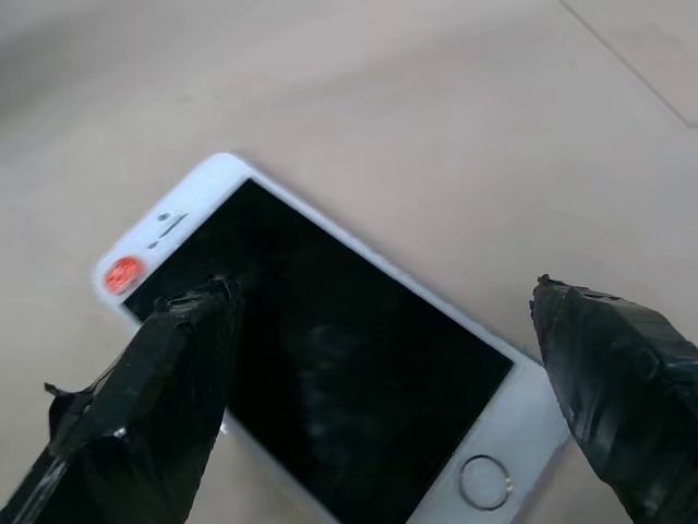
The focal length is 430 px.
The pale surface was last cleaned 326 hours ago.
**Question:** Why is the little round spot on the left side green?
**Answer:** The little round spot is actually red-orange, not green.

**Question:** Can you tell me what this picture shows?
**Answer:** A white smartphone with a dark screen and a red-orange round spot on one corner lies on a pale beige surface, between two gripper fingers wrapped in shiny black material.

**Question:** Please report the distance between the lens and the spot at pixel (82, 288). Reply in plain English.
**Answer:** 12.6 cm from the camera.

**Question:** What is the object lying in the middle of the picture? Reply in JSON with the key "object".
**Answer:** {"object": "smartphone"}

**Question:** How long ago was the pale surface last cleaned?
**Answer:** 326 hours ago

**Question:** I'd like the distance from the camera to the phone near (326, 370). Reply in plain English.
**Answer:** 10.2 cm.

